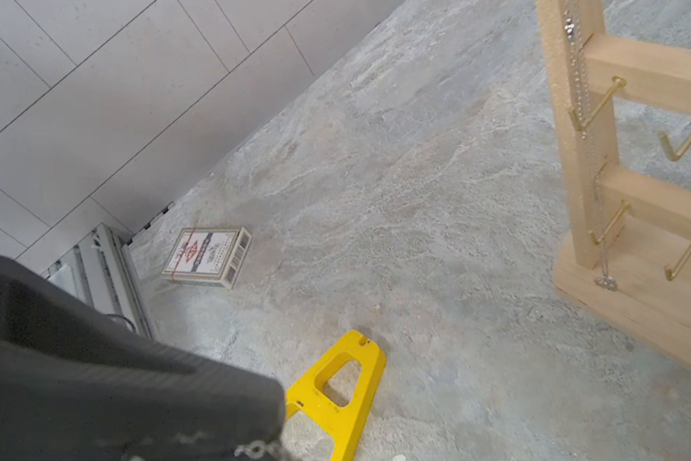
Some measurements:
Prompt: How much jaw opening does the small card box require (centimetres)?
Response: 6.2

